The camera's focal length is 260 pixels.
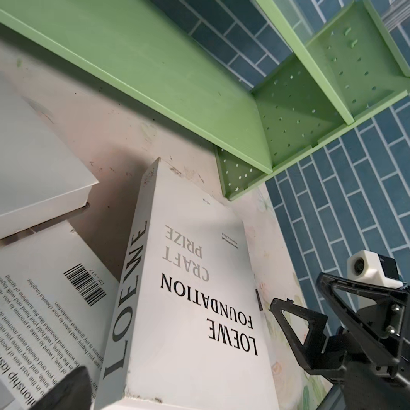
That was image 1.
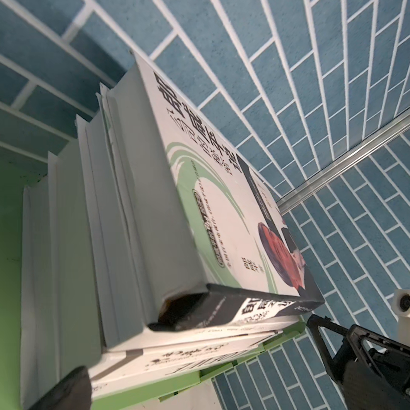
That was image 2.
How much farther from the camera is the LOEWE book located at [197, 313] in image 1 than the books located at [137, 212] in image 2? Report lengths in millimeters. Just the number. 101
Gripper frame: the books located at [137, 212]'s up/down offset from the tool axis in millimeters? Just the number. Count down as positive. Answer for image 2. -27
